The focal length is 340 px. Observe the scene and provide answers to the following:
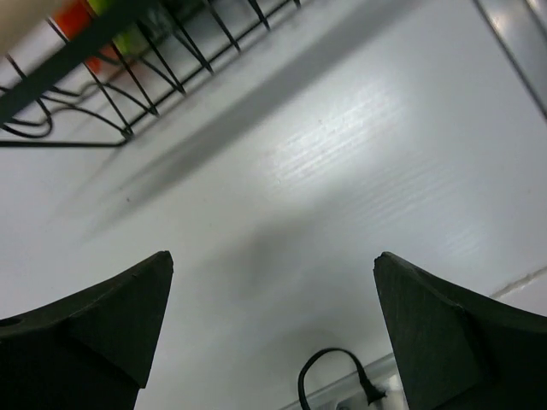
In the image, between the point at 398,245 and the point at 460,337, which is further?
the point at 398,245

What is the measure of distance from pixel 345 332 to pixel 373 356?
0.030 meters

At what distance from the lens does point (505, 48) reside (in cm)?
24.3

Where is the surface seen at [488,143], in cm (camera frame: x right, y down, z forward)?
(15.6, -4.9, 24.9)

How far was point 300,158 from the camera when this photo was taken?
0.267m

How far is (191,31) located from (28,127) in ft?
0.551

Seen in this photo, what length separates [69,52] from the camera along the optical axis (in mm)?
128

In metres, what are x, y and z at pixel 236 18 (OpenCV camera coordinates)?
(-0.034, -0.147, 0.257)

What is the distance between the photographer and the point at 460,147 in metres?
0.252

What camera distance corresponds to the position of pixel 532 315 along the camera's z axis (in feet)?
0.259

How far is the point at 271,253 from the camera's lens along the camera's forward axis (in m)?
0.277

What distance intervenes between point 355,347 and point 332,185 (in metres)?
0.134

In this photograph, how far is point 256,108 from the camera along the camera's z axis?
0.267m

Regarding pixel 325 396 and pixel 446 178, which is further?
pixel 325 396

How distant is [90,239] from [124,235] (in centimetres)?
3.3

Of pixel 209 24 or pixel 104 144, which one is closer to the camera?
pixel 209 24

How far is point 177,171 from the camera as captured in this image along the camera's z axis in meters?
0.280

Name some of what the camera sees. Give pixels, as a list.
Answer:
- loose black cable (361, 373)
